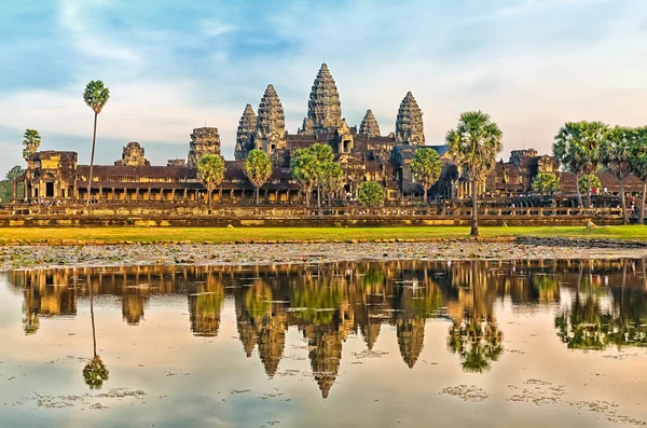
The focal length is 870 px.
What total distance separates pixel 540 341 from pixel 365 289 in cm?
972

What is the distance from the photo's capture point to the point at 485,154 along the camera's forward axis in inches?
2520

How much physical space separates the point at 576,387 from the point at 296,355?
5002mm

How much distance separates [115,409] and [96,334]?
6283 millimetres

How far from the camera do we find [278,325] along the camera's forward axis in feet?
62.2

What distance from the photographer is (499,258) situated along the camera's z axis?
40.5 meters

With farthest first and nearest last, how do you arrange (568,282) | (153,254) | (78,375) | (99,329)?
(153,254) > (568,282) > (99,329) > (78,375)

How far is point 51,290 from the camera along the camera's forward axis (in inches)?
1021

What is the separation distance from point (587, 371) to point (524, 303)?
9041 millimetres

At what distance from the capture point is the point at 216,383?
13422 mm

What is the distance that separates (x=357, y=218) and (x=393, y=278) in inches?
1933

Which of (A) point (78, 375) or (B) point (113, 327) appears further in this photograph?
(B) point (113, 327)

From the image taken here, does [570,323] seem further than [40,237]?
No

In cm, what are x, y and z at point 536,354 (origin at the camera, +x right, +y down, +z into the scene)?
(380, 250, 1555)

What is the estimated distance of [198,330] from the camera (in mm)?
18516

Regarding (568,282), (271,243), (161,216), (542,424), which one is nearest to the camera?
(542,424)

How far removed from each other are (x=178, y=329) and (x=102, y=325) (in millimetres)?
1853

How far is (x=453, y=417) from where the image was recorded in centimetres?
1139

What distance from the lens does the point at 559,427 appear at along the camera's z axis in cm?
1089

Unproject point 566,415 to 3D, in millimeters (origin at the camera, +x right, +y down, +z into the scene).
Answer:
(3181, 2638, 11398)

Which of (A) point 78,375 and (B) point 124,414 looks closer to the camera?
(B) point 124,414

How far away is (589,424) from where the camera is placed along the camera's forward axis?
11.0m

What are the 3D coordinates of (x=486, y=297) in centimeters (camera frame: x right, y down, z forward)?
(457, 232, 2439)
